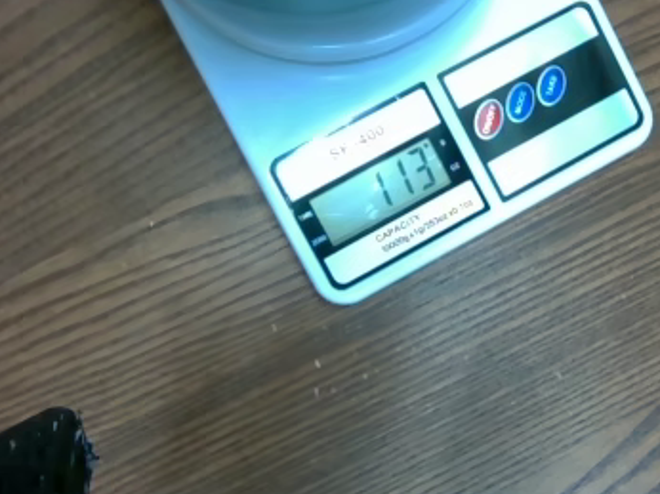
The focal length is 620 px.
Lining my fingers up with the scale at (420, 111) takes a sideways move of 0.5 inches to the right.
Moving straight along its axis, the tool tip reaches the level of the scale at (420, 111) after 6.3 inches.
